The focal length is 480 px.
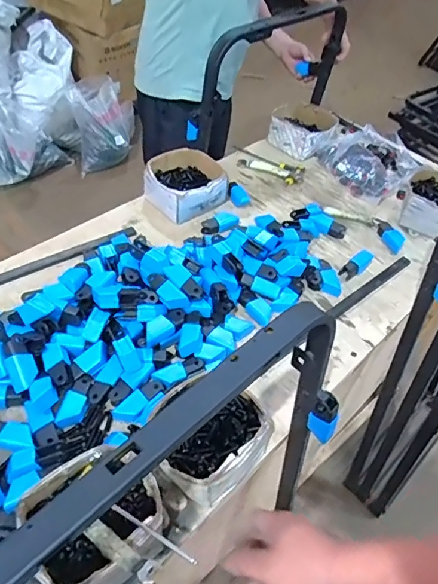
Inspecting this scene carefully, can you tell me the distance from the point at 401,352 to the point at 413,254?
214mm

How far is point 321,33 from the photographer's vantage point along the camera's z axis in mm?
1428

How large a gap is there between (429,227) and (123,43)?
214.7cm

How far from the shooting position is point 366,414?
1.33 meters

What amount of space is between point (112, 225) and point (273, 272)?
0.38 metres

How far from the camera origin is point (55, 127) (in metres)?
2.45

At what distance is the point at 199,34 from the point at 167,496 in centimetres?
111.4

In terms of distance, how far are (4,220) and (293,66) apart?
4.653 ft

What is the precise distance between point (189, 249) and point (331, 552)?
1.967 ft

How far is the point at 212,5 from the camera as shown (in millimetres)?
1232

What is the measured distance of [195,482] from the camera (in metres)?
0.60

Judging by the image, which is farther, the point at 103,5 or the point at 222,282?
the point at 103,5

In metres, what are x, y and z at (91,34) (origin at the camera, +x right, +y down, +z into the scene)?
(-0.689, -1.388, 2.558)

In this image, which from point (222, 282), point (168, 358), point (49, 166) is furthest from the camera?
point (49, 166)

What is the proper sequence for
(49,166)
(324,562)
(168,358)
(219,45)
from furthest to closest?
(49,166) > (219,45) > (168,358) > (324,562)

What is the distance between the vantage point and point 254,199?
3.723 feet

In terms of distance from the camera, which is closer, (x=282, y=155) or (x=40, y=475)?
(x=40, y=475)

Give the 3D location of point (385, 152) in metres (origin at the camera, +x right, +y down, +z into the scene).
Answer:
(0.448, -0.374, 1.281)

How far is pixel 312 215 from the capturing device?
3.513 feet

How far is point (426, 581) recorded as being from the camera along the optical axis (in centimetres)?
41.6

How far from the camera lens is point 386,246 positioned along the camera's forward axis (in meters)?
1.04

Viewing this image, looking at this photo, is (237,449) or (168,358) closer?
(237,449)

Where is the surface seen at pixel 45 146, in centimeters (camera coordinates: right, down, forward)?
(-89.1, -74.7, 243.8)
